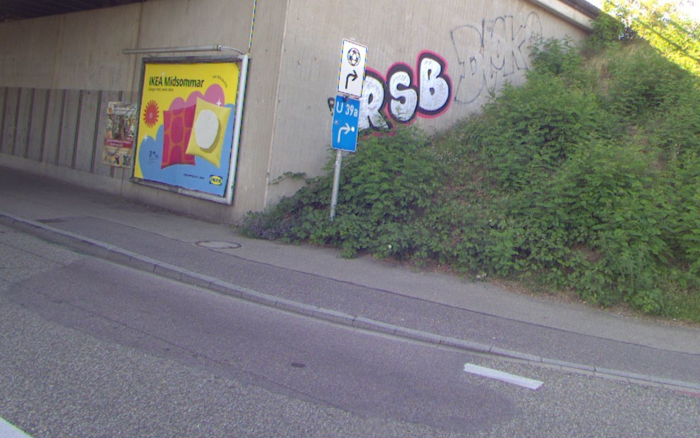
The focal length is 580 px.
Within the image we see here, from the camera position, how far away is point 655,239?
25.5ft

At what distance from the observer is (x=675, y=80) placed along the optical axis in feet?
38.8

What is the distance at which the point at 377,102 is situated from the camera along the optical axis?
1208 centimetres

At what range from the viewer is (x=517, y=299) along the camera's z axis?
756 cm

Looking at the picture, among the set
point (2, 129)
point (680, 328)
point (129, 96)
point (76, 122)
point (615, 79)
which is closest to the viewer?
point (680, 328)

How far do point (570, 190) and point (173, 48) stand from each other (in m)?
9.01

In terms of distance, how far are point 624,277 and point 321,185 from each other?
5796mm

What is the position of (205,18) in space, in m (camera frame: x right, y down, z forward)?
(-2.95, -4.00, 12.29)

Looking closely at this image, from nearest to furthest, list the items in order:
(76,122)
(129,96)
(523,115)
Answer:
(523,115)
(129,96)
(76,122)

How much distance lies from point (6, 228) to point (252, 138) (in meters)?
4.11

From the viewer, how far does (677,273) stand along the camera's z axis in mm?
7698

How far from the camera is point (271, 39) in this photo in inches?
422

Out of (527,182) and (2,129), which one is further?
(2,129)

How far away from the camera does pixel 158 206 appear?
13311 millimetres

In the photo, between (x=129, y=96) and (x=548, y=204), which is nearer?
(x=548, y=204)

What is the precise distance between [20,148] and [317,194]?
39.1 feet

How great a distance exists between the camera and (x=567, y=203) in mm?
8546

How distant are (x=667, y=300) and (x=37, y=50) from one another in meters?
18.1

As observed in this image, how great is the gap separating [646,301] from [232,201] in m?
7.45

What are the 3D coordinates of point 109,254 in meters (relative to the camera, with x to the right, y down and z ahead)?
(-3.25, 0.45, 8.46)

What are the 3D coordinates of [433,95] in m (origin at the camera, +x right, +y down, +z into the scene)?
(1.90, -2.71, 12.97)

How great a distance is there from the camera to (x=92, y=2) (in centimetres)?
1696

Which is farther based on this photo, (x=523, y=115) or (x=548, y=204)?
(x=523, y=115)
